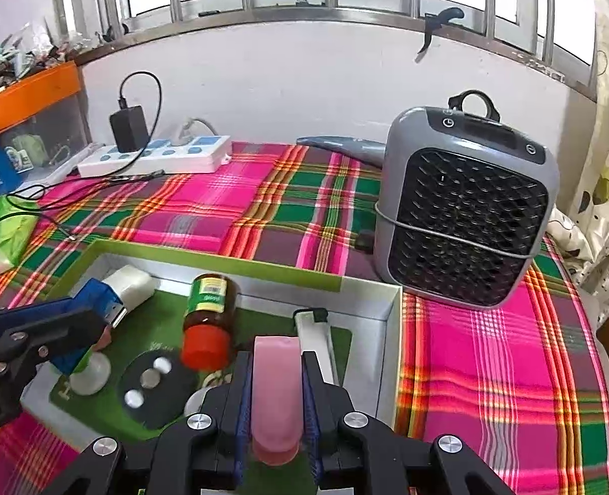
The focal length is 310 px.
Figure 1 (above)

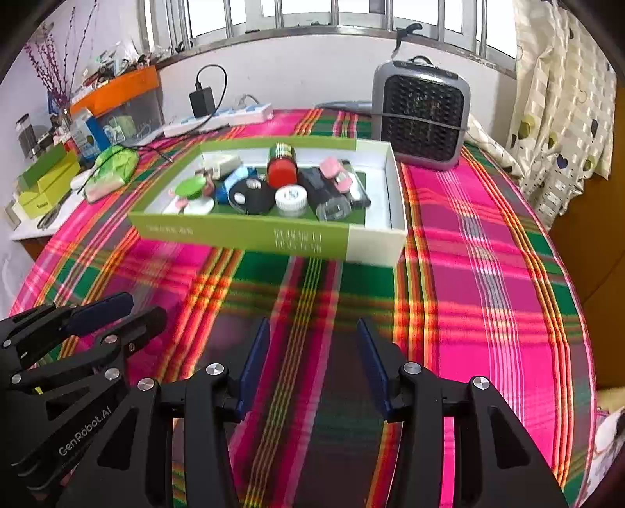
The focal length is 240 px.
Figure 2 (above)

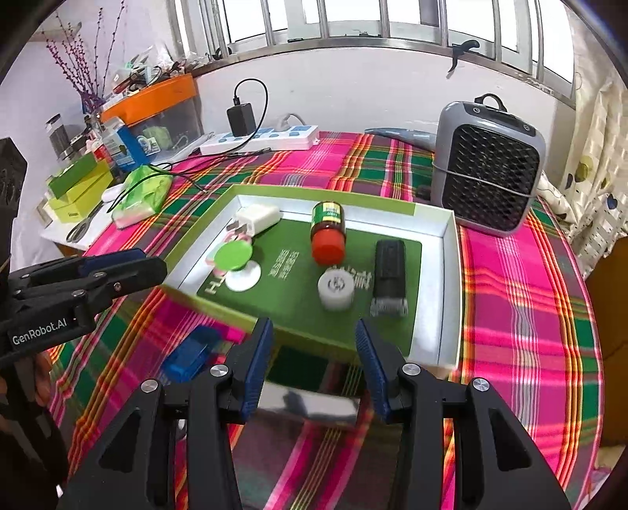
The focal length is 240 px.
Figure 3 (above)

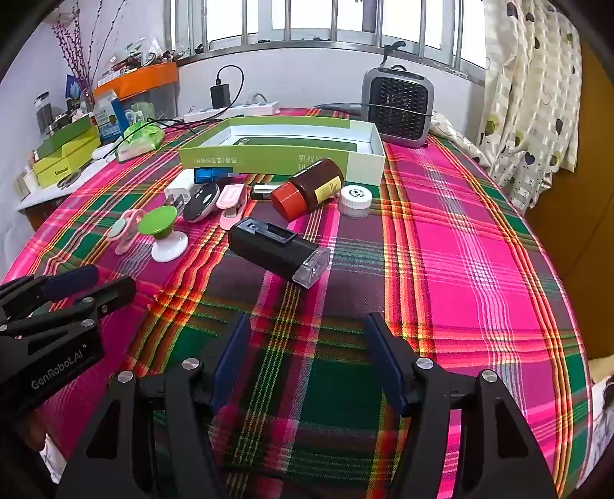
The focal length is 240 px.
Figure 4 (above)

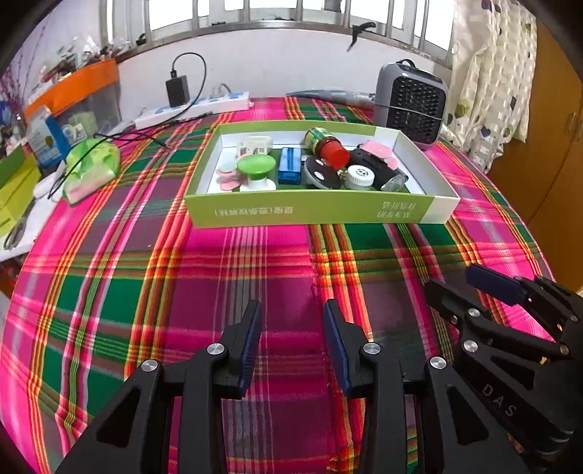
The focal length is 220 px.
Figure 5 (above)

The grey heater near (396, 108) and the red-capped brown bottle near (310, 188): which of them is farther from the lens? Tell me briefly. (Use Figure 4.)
The grey heater, by depth.
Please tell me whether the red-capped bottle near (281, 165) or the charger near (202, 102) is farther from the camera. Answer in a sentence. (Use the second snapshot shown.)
The charger is farther.
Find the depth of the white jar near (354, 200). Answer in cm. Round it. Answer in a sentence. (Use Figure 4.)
I'd say 18 centimetres.
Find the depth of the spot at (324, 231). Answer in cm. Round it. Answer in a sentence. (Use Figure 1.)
The camera is 28 centimetres from the spot at (324, 231).
